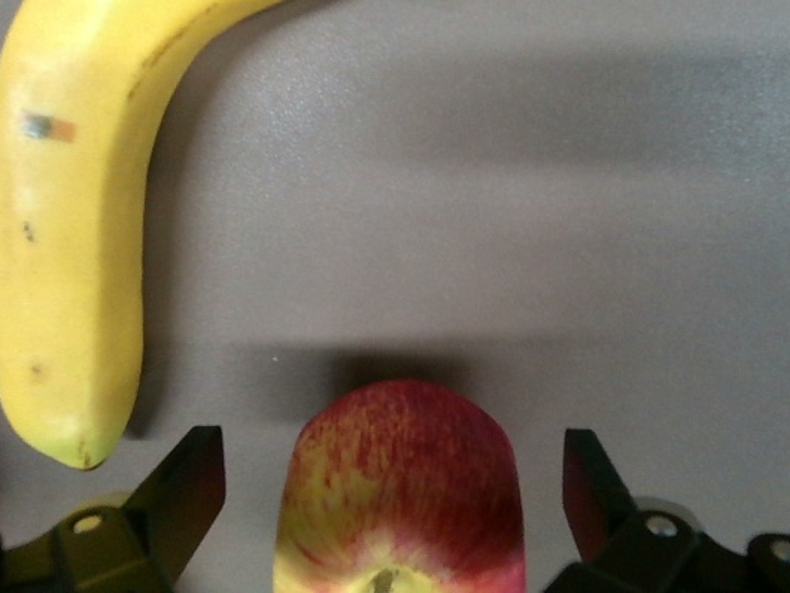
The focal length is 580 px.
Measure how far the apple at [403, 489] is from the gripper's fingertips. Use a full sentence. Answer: The distance from the fingertips to the apple at [403, 489] is 3.6 cm.
